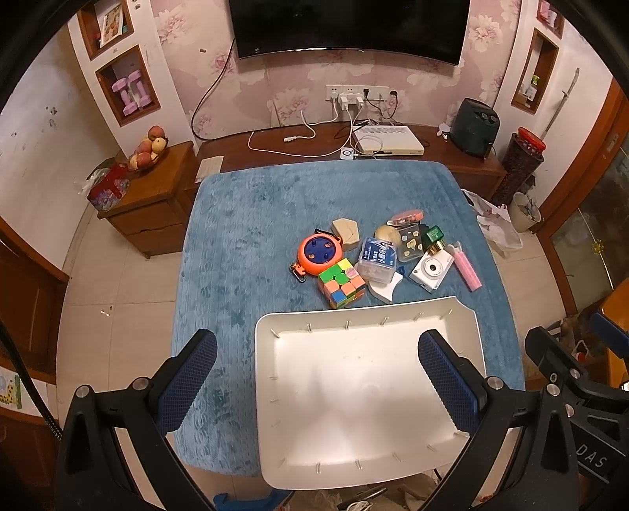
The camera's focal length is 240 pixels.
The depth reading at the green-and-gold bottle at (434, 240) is 15.3 inches.
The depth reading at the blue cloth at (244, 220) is 19.0 inches.
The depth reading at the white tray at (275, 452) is 10.5 inches.
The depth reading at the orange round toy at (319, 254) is 15.9 inches.
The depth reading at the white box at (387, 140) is 39.7 inches.
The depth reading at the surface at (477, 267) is 16.3 inches.
